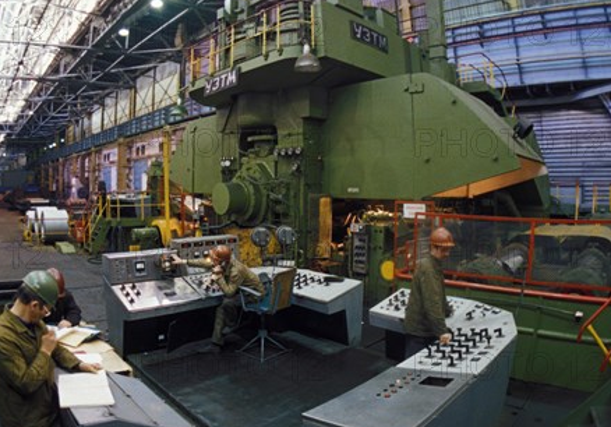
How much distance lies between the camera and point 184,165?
1219cm

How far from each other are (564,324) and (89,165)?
27.7m

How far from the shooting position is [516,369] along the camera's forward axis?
5.31 meters

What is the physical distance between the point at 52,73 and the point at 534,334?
25.2 meters

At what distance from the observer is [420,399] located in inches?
111

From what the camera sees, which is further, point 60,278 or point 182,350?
point 182,350

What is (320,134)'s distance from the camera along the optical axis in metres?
9.15

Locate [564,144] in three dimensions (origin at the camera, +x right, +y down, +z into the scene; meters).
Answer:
(8.09, -2.20, 14.29)

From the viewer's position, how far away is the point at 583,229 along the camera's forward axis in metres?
6.31

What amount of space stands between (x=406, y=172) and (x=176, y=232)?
20.8 feet

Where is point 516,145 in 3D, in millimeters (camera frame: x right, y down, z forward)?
(3541, -1156, 7605)

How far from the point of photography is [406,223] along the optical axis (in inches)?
304

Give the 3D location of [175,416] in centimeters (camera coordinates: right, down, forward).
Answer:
(-76, 116, 250)

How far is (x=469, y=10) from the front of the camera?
15.3 m

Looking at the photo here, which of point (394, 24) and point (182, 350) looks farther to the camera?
point (394, 24)

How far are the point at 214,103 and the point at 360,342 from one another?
701cm

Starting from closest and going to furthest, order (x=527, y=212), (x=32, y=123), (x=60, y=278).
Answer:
(x=60, y=278)
(x=527, y=212)
(x=32, y=123)

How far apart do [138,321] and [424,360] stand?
3.62 meters

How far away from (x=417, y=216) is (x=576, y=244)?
73.7 inches

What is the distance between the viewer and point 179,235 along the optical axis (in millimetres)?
11266

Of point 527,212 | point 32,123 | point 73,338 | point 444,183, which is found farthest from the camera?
point 32,123

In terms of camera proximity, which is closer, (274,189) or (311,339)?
(311,339)

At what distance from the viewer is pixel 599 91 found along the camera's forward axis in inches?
531
